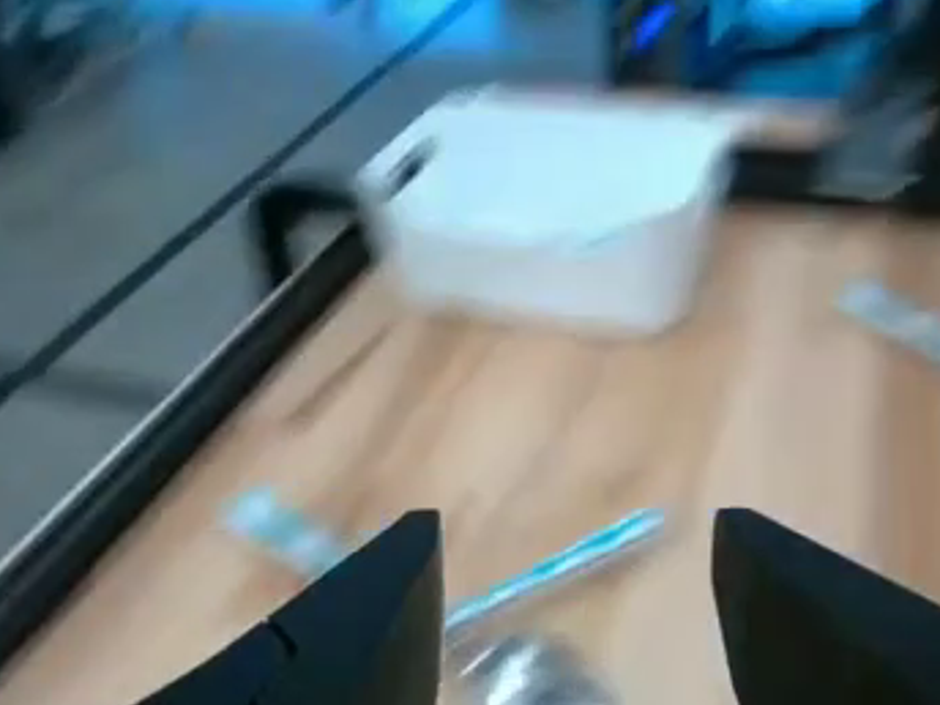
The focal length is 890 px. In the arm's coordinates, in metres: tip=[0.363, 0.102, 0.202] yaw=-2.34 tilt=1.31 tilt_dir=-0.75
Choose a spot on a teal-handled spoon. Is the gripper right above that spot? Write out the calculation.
Teal-handled spoon: at (542, 648)
Spot straight below the gripper: below the picture
Error right in the picture ≈ -0.007 m
Error up in the picture ≈ 0.147 m
Picture right, in the arm's axes = (cos(yaw), sin(yaw)) = (cos(-2.34), sin(-2.34)) = (-0.696, -0.718)
Picture up, in the arm's axes = (-sin(yaw), cos(yaw)) = (0.718, -0.696)
Move = error right * picture right + error up * picture up = -0.007 * (-0.696, -0.718) + 0.147 * (0.718, -0.696) = (0.110, -0.097) m
New position = tip + move = (0.363, 0.102) + (0.110, -0.097) = (0.473, 0.005) m
Length of the move = sqrt(0.110^2 + (-0.097)^2) = 0.147 m
Lined up (within 0.02 m)? 0.147 >= 0.02, so no
